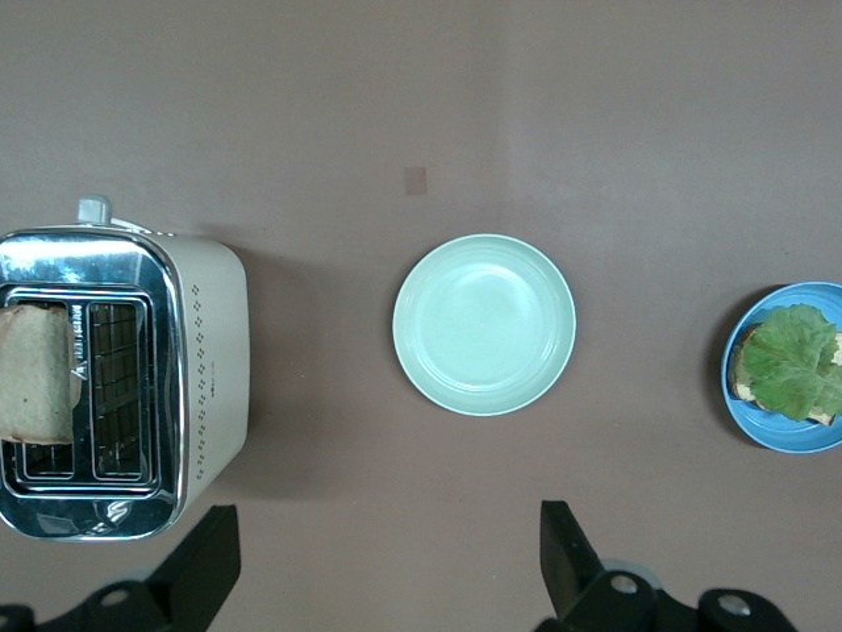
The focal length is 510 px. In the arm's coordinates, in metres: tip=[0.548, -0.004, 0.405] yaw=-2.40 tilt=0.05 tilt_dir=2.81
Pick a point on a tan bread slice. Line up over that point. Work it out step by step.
Tan bread slice: pixel (40, 387)
Going straight down, the gripper lands at: (408, 332)
Gap right in the image ≈ -0.276 m
Gap up in the image ≈ -0.011 m
Image right, in the arm's axes = (cos(yaw), sin(yaw)) = (cos(-2.40), sin(-2.40)) = (-0.737, -0.675)
Image up, in the arm's axes = (-sin(yaw), cos(yaw)) = (0.675, -0.737)
Move = gap right × image right + gap up × image up = -0.276 × (-0.737, -0.675) + (-0.011) × (0.675, -0.737) = (0.196, 0.194) m
Goal = tip + move = (0.548, -0.004) + (0.196, 0.194) = (0.744, 0.190) m
Distance to move = √(0.196² + 0.194²) = 0.276 m
Lined up already (within 0.02 m)? 0.276 ≥ 0.02, so no
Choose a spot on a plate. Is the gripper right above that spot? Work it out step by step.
Plate: pixel (483, 323)
Going straight down, the gripper lands at: (408, 332)
Gap right in the image ≈ 0.083 m
Gap up in the image ≈ 0.008 m
Image right, in the arm's axes = (cos(yaw), sin(yaw)) = (cos(-2.40), sin(-2.40)) = (-0.737, -0.675)
Image up, in the arm's axes = (-sin(yaw), cos(yaw)) = (0.675, -0.737)
Move = gap right × image right + gap up × image up = 0.083 × (-0.737, -0.675) + 0.008 × (0.675, -0.737) = (-0.056, -0.062) m
Goal = tip + move = (0.548, -0.004) + (-0.056, -0.062) = (0.492, -0.066) m
Distance to move = √((-0.056)² + (-0.062)²) = 0.084 m
Lined up (within 0.02 m)? 0.084 ≥ 0.02, so no
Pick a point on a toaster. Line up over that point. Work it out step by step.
Toaster: pixel (153, 302)
Going straight down, the gripper lands at: (408, 332)
Gap right in the image ≈ -0.190 m
Gap up in the image ≈ 0.052 m
Image right, in the arm's axes = (cos(yaw), sin(yaw)) = (cos(-2.40), sin(-2.40)) = (-0.737, -0.675)
Image up, in the arm's axes = (-sin(yaw), cos(yaw)) = (0.675, -0.737)
Move = gap right × image right + gap up × image up = -0.190 × (-0.737, -0.675) + 0.052 × (0.675, -0.737) = (0.175, 0.090) m
Goal = tip + move = (0.548, -0.004) + (0.175, 0.090) = (0.723, 0.086) m
Distance to move = √(0.175² + 0.090²) = 0.197 m
Lined up already (within 0.02 m)? 0.197 ≥ 0.02, so no
